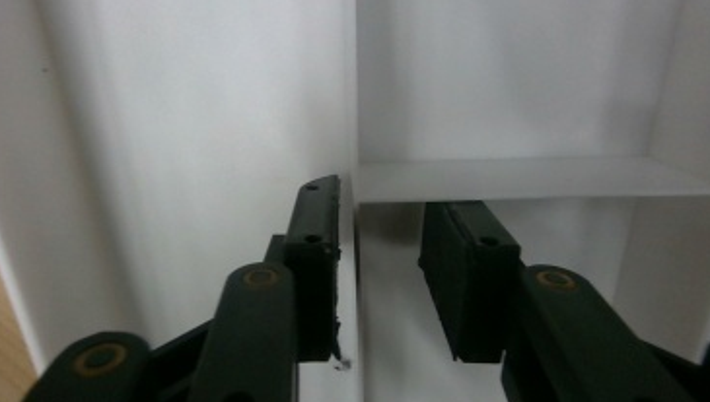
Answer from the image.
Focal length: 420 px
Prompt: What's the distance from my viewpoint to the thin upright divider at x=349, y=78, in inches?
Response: 4

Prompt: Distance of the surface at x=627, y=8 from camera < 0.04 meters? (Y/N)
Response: N

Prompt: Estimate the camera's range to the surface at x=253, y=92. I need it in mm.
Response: 105

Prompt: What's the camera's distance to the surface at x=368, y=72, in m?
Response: 0.10

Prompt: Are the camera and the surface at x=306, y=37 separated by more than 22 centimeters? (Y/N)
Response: N

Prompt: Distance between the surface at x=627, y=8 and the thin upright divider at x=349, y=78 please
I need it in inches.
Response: 3

